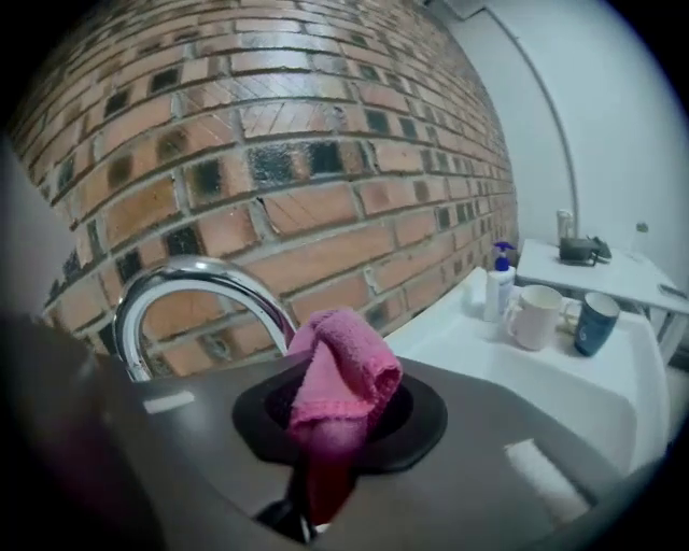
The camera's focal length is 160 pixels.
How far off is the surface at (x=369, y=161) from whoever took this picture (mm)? About 206 mm.
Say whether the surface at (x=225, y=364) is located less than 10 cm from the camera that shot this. No.
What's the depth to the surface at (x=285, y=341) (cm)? About 12.5 cm from the camera.
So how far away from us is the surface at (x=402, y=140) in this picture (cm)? Estimated at 22.6 cm.
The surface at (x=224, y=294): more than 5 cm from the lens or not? Yes.
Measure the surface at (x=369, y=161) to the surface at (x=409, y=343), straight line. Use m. Straight line: 0.306 m.
